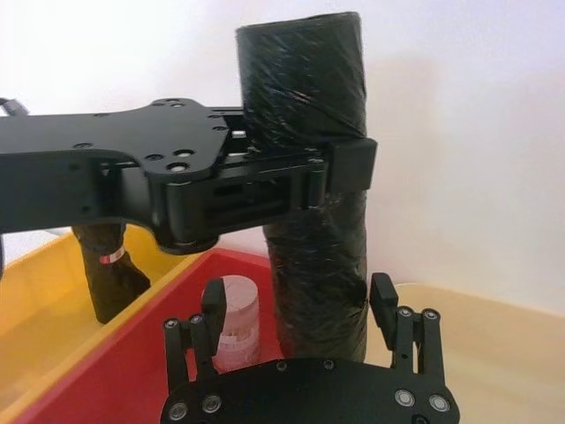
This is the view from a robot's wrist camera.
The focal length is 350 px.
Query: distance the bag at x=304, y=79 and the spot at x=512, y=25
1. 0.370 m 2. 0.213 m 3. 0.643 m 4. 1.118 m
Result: 2.
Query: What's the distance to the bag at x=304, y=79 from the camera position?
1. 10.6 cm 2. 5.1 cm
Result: 1.
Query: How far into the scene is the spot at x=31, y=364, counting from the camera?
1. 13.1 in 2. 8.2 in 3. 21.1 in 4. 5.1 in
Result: 1.
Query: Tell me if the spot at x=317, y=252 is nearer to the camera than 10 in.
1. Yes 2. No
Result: 1.
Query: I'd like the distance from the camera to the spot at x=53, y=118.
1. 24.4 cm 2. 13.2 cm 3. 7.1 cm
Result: 2.
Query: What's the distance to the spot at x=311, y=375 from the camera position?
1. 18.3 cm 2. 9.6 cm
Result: 2.
